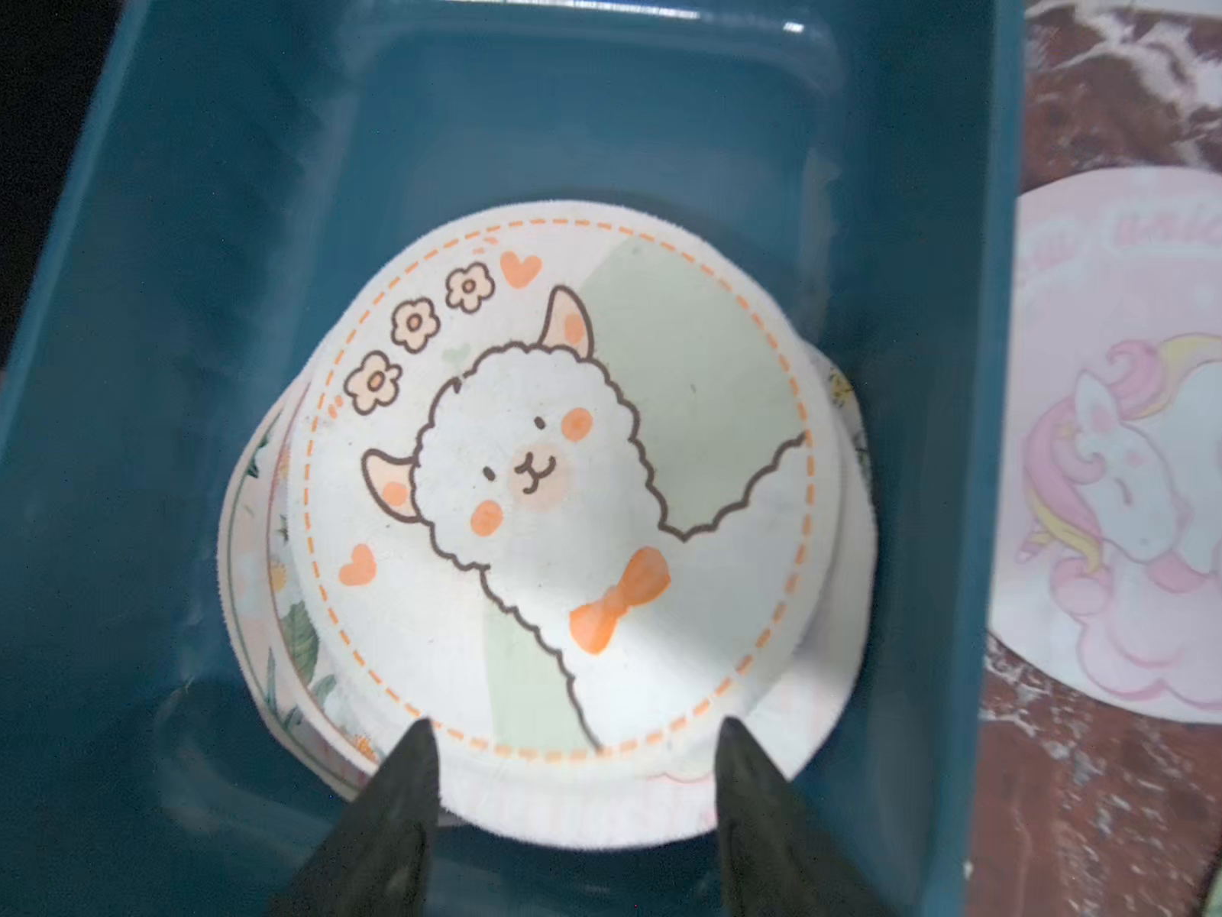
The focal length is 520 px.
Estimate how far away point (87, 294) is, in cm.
15.1
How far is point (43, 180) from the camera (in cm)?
19.2
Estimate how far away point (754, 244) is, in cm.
19.6
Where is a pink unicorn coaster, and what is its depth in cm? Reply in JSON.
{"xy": [1158, 494], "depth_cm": 17.5}
